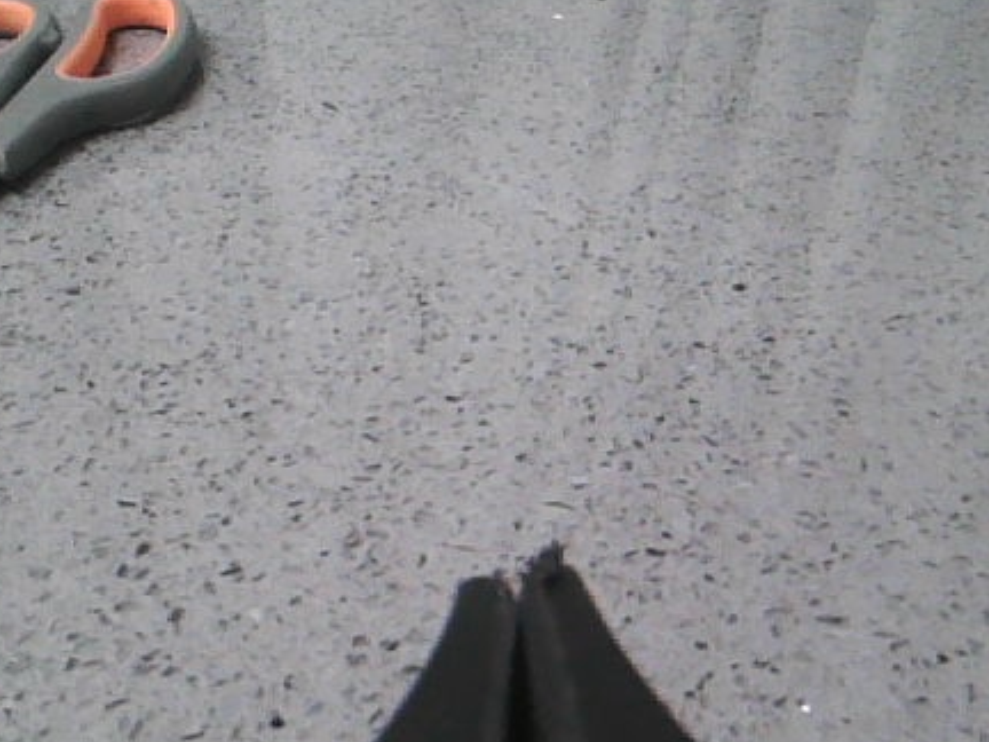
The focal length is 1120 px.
The end effector points straight at the scissors at pixel (x=14, y=101) after shifting 122 mm to the left and 31 mm up.
To be level with the scissors at pixel (x=14, y=101), the gripper must still advance 182 mm.
